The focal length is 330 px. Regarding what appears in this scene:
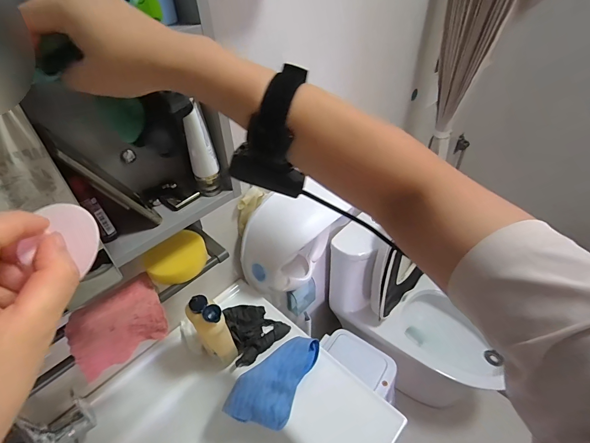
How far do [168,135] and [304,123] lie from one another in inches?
6.35

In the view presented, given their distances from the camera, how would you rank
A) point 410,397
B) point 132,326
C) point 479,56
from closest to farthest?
point 132,326 → point 479,56 → point 410,397

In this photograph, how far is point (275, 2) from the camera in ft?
2.564

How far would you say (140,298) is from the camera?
0.510 meters

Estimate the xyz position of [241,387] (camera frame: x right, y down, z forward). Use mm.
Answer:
(-106, 326, 641)

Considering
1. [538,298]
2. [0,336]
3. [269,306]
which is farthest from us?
[269,306]

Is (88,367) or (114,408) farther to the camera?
(114,408)

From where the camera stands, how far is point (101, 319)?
0.476m

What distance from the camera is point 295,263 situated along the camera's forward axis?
1.029 m

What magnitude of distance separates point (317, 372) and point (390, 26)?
0.950m

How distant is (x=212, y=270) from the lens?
830 millimetres

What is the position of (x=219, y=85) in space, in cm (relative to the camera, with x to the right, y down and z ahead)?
(-5.5, -9.9, 23.8)

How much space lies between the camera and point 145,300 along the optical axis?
0.508 meters

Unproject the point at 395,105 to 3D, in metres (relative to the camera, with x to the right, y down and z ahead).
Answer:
(0.348, -0.400, 1.127)

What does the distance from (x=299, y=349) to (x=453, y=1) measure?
972 mm

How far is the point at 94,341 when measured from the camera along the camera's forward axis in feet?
1.493

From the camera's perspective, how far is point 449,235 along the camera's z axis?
0.222m

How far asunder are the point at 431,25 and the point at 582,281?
1.024 meters

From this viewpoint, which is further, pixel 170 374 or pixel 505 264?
pixel 170 374

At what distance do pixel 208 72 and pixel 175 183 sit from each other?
0.302 metres

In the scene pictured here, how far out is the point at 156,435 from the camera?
68.1 centimetres

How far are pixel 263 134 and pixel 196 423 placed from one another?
0.710 m
